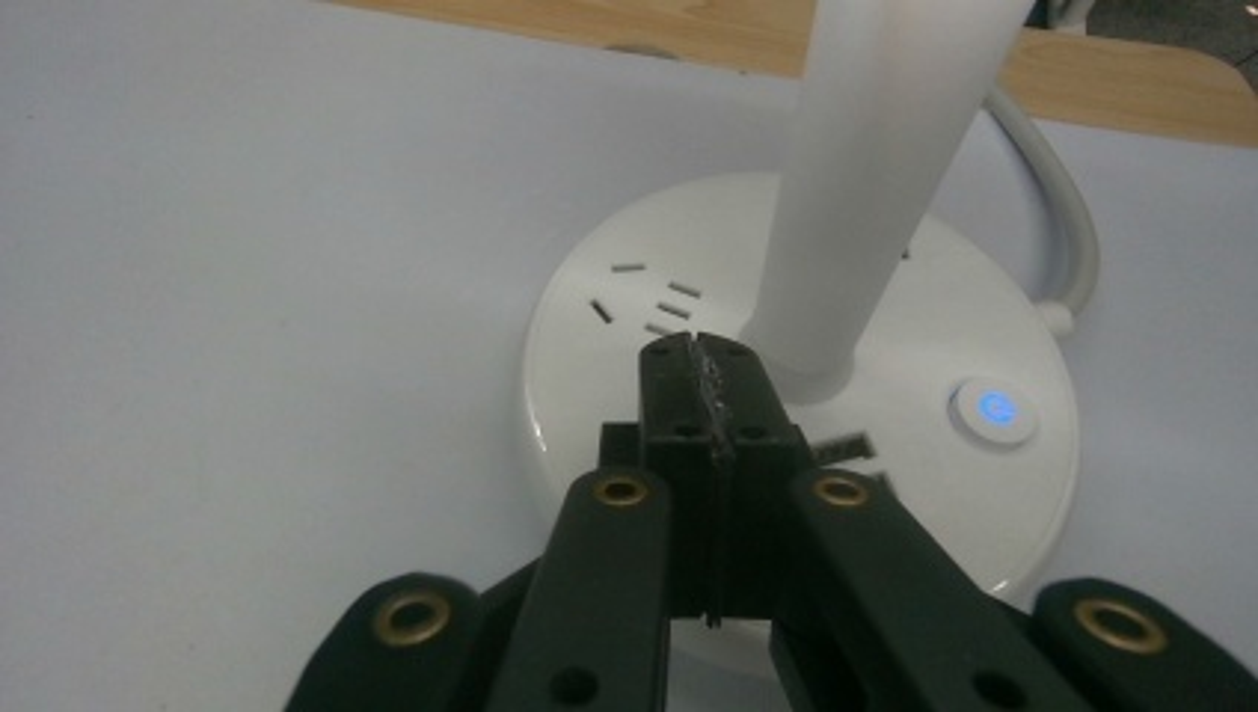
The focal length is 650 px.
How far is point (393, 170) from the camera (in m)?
0.22
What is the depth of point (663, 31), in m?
0.29
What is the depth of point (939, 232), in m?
0.16
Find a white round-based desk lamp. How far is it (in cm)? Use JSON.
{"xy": [796, 262], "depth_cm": 10.9}
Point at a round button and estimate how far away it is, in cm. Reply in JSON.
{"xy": [992, 407], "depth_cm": 13.1}
